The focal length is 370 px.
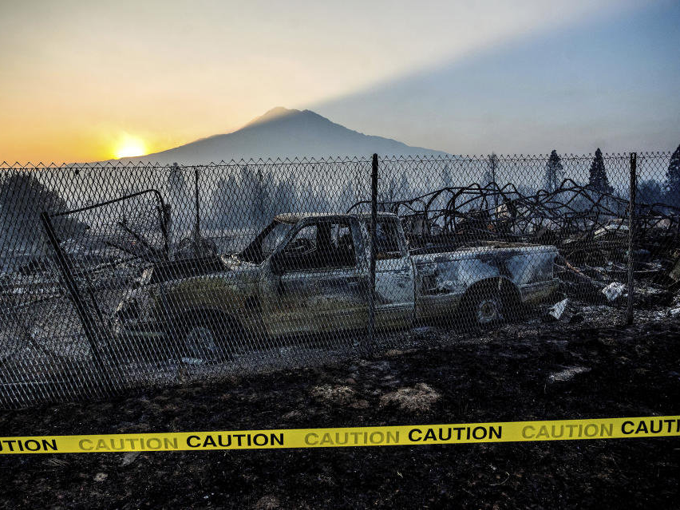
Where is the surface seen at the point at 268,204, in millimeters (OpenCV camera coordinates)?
(-787, -553, 4037)

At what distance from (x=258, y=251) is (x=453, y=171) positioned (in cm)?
262

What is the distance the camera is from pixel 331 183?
13.1ft

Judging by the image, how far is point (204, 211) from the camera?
3.88 m

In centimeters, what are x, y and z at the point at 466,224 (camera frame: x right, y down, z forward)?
(242, -58, 720)

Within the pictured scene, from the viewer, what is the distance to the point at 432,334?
16.1 ft

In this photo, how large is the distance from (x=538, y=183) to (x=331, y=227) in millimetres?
3909

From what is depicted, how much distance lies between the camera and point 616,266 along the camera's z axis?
25.0ft

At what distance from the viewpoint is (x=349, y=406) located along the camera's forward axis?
3.31m

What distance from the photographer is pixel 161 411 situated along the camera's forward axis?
3312mm

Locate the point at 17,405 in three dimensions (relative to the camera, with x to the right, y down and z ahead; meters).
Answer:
(-3.05, 1.42, 3.39)

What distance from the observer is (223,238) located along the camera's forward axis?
163 inches

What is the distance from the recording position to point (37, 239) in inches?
131

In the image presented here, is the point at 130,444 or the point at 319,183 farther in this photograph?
the point at 319,183

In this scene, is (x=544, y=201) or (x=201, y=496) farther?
(x=544, y=201)

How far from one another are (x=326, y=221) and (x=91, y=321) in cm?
258

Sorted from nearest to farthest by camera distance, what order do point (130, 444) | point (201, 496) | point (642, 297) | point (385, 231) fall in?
point (201, 496) < point (130, 444) < point (385, 231) < point (642, 297)

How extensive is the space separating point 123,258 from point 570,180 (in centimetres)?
695

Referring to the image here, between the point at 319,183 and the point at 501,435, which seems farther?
the point at 319,183

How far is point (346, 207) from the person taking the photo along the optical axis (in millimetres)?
4185

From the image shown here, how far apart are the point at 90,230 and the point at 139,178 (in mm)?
741

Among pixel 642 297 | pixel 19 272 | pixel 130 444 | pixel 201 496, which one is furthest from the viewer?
pixel 642 297

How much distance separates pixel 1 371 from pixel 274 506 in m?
3.02
